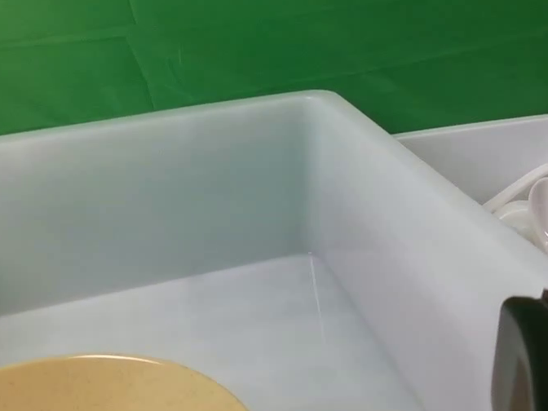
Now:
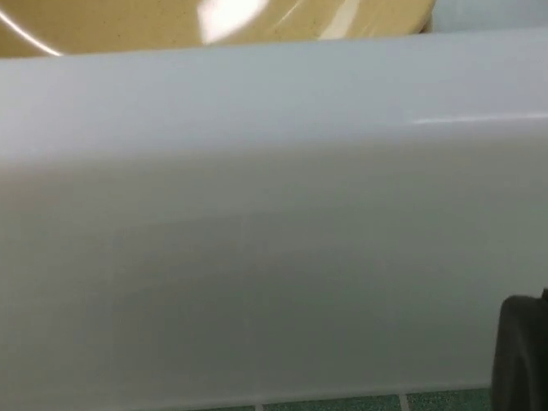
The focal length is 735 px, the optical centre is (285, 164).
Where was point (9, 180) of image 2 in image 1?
out of view
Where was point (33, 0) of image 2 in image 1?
out of view
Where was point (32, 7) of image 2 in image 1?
out of view
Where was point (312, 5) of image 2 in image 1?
out of view
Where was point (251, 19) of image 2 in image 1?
out of view
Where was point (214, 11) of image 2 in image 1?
out of view
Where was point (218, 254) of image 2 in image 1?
out of view
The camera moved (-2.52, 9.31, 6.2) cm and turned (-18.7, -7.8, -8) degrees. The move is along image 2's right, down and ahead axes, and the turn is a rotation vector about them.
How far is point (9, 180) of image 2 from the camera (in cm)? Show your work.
Same point in image 1: out of view, so can't triangulate
Depth by eye ≈ 13.5 cm
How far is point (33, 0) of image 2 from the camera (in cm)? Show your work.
Same point in image 1: out of view, so can't triangulate
Depth by eye ≈ 34.2 cm
